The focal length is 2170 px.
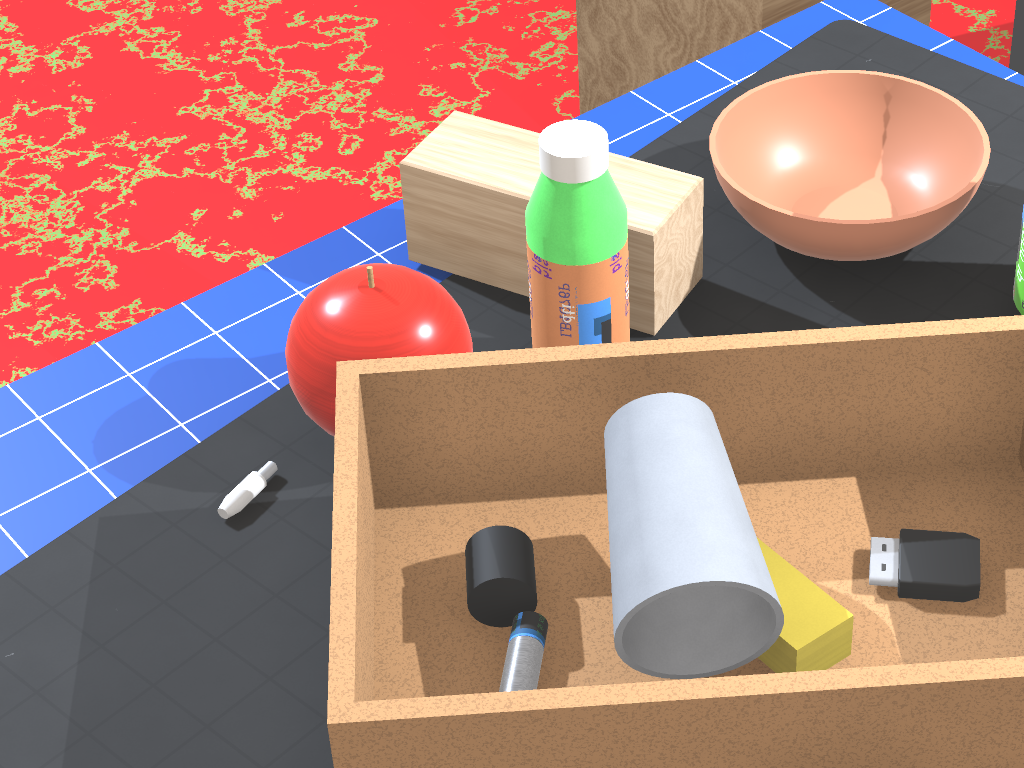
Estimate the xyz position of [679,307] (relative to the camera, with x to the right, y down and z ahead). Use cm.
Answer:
(8.1, -3.7, 104.3)

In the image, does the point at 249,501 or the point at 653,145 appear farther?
the point at 653,145

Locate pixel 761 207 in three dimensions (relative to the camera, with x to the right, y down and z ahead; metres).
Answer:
(0.118, -0.084, 1.025)

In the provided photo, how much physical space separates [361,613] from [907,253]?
38.4 cm

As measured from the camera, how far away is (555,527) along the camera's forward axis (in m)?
0.925

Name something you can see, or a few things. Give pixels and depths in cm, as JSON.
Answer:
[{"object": "battery", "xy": [524, 652], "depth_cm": 85.1}, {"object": "cylinder", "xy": [500, 575], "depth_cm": 86.4}]

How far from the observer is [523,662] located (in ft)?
2.778

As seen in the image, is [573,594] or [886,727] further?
[573,594]

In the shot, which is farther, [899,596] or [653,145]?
[653,145]

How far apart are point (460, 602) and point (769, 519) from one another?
138 millimetres

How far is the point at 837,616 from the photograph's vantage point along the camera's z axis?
0.846m

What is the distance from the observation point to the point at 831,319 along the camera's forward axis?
40.56 inches

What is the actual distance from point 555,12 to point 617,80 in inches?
18.08

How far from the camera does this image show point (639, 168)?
102.9cm

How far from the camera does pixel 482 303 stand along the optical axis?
1053 millimetres

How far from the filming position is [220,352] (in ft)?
3.408

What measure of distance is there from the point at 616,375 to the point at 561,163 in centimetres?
9.5

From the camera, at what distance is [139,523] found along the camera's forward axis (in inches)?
37.18
